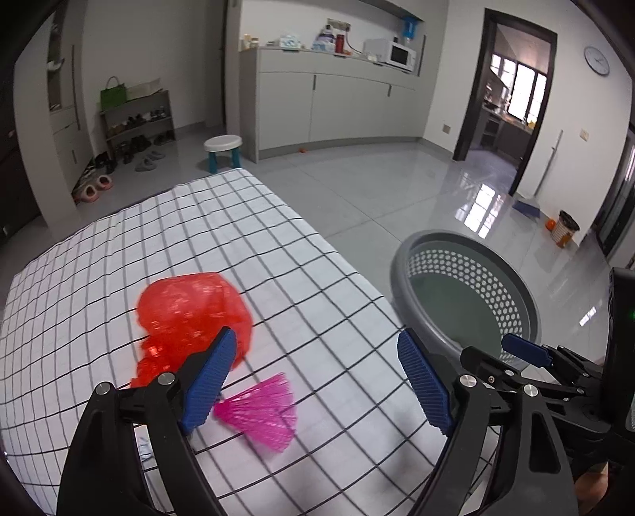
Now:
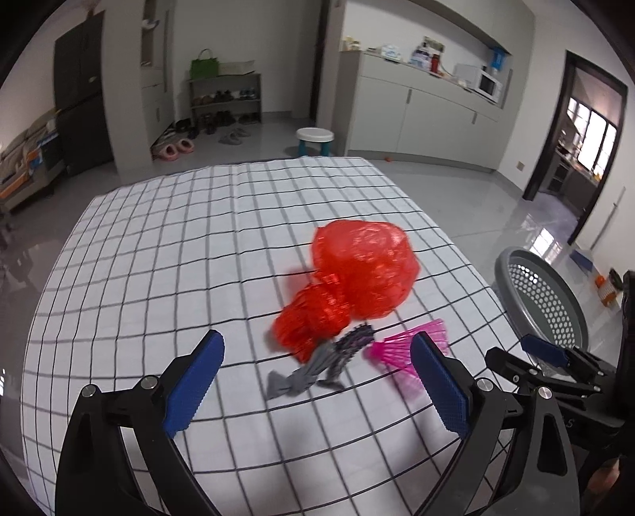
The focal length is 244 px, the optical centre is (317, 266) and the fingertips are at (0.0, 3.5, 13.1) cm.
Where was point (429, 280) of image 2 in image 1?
[292, 311]
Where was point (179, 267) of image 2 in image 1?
[70, 345]
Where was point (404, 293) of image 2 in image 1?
[243, 344]
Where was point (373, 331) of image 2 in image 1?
[215, 391]
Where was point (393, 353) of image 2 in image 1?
[241, 411]
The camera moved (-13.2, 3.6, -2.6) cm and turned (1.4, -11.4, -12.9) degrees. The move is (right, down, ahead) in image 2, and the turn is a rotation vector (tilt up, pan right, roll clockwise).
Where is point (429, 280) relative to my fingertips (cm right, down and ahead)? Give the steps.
Same point in image 1: (292, 311)
Lens distortion: too large to triangulate
Depth by eye ≈ 29.2 cm
Right of the camera ≈ 14.5 cm
Down from the camera ≈ 1.9 cm
Offset = (right, down, depth) - fingertips = (14.5, 1.9, 29.2) - (0.0, 3.5, 13.1) = (14.5, -1.6, 16.1) cm
Between the fingers? no
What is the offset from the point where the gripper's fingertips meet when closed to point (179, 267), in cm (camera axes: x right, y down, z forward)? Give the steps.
Same point in image 1: (70, 345)
Lens distortion: too large to triangulate
Depth by eye ≈ 26.7 cm
Right of the camera ≈ -17.1 cm
Down from the camera ≈ 0.2 cm
Offset = (right, down, depth) - fingertips = (-17.1, 0.2, 26.7) - (0.0, 3.5, 13.1) = (-17.1, -3.3, 13.6) cm
Between the fingers? no
